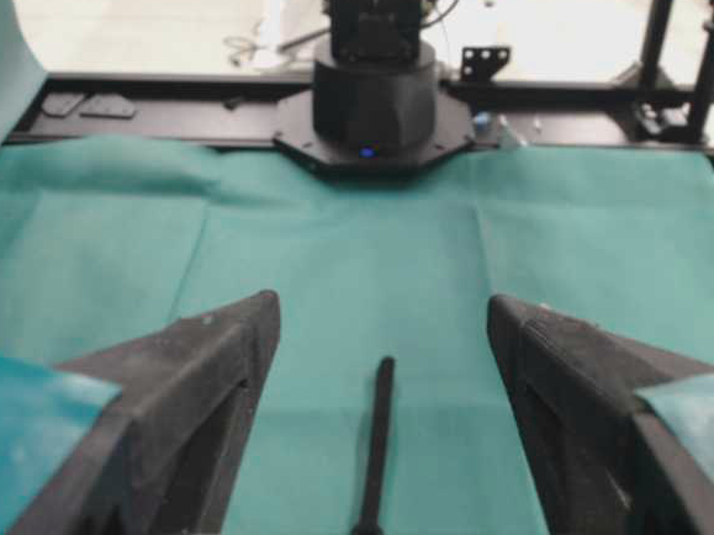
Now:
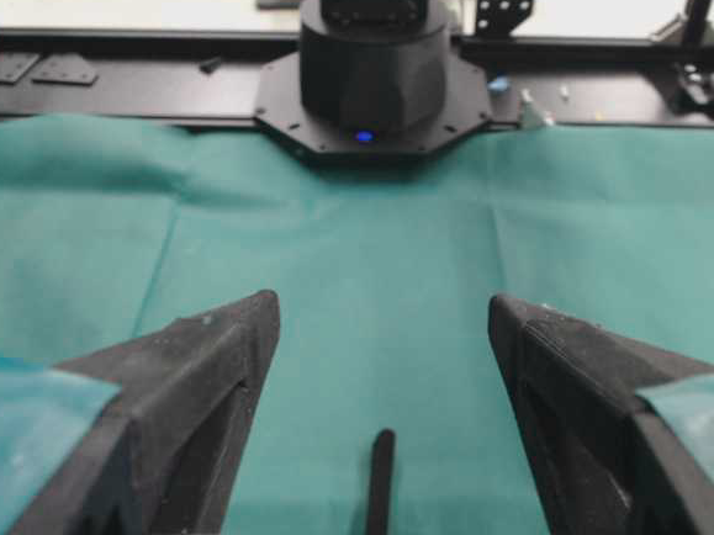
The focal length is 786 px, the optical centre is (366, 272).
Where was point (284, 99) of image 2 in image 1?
[298, 125]
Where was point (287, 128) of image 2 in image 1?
[302, 146]
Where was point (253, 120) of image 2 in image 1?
[272, 141]
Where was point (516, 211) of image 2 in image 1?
[495, 211]
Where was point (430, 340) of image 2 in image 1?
[424, 304]
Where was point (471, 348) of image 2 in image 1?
[458, 309]
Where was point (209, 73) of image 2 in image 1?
[232, 109]
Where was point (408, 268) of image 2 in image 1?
[405, 253]
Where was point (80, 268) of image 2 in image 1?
[129, 251]
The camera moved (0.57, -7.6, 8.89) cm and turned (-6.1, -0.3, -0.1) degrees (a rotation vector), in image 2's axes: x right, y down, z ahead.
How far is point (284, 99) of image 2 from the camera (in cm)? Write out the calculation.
Match in image 1: (298, 125)
Lens distortion: small
Without the rotation = (298, 125) rotated by (6.1, 0.3, 0.1) degrees = (301, 36)
Disparity in y = 36 - 99 = -63 px
Pixels from centre = 36 - 272 = -236 px
Depth = (focal length · move down - pixels from centre · move ahead) / disparity = (786 · (-7.6) - (-236) · 8.89) / (-63) = (-5973.6 - (-2098.04)) / (-63) = -3875.56 / (-63) = 61.5 cm
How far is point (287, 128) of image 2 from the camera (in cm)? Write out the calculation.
Match in image 1: (302, 146)
Lens distortion: small
Without the rotation = (302, 146) rotated by (6.1, 0.3, 0.1) degrees = (305, 58)
Disparity in y = 58 - 128 = -70 px
Pixels from centre = 58 - 272 = -214 px
Depth = (focal length · move down - pixels from centre · move ahead) / disparity = (786 · (-7.6) - (-214) · 8.89) / (-70) = (-5973.6 - (-1902.46)) / (-70) = -4071.14 / (-70) = 58.2 cm
